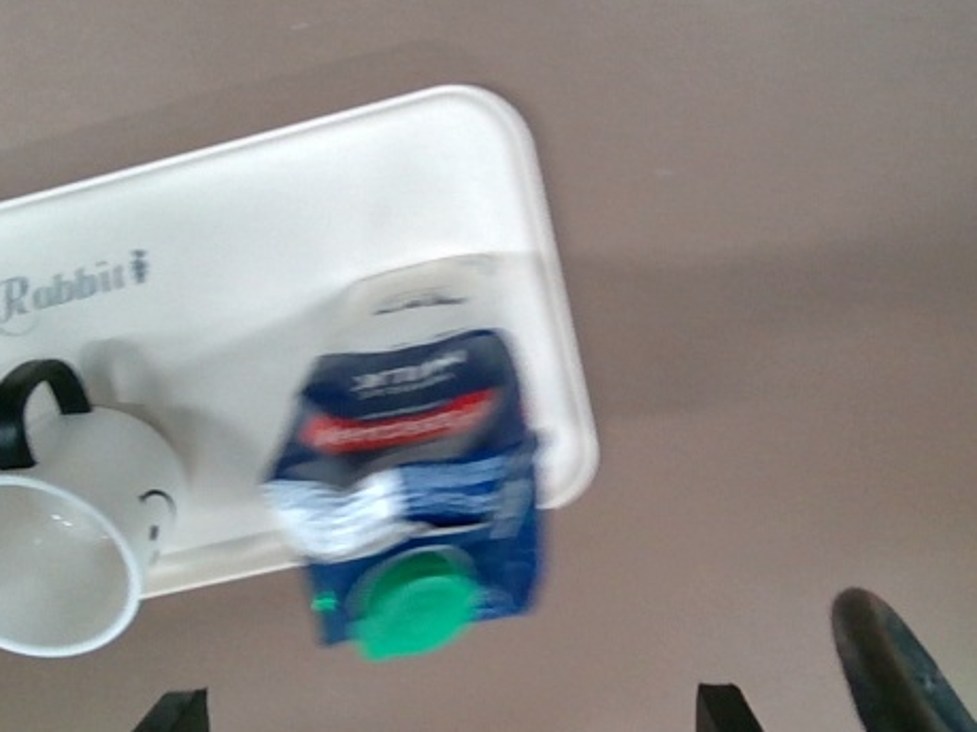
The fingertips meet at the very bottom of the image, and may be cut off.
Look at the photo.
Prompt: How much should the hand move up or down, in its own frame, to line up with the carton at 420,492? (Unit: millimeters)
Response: Shift 28 mm up.

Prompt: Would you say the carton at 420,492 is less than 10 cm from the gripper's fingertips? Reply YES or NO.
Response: YES

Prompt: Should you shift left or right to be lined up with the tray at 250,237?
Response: left

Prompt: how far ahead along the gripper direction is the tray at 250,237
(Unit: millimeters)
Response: 234 mm from the fingertips.

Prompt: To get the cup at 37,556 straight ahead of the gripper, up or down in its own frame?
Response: Shift down.

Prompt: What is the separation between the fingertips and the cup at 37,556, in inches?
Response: Estimated at 13.0 in.

